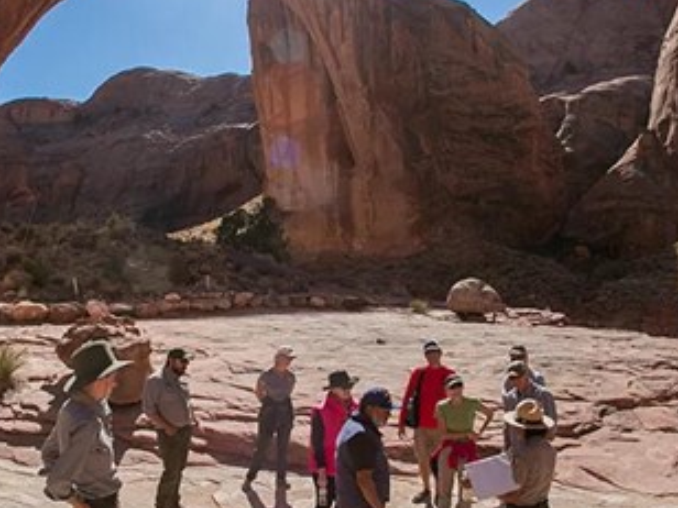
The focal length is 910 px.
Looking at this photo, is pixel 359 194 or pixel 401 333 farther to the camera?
pixel 359 194

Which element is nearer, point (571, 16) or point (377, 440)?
point (377, 440)

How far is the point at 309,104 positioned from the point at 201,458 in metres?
27.1

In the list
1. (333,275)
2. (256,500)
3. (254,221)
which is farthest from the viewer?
(254,221)

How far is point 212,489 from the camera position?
8704 mm

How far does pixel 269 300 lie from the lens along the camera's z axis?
1875 centimetres

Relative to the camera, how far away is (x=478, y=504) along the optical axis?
8727mm

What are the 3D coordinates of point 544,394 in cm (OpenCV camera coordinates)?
(162, 111, 718)

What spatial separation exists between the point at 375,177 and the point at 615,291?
943 centimetres

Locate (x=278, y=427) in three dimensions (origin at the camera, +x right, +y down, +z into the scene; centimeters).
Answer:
(-57, 163, 846)

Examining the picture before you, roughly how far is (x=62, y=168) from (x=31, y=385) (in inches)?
2071

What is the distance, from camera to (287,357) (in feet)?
26.6

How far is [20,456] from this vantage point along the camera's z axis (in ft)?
29.4

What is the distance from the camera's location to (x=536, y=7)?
59448 mm

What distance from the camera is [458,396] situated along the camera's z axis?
24.4 feet

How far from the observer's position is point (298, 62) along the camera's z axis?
1403 inches

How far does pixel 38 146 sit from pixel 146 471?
5887 cm

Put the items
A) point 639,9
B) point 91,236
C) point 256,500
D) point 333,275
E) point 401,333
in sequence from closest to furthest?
1. point 256,500
2. point 401,333
3. point 91,236
4. point 333,275
5. point 639,9

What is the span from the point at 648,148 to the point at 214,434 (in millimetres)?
30233

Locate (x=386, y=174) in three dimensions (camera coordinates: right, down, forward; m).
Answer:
(1.74, -2.93, 33.72)

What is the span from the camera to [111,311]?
15.2 metres

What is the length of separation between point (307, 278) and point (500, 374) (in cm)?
1181

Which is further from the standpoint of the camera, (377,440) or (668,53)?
(668,53)
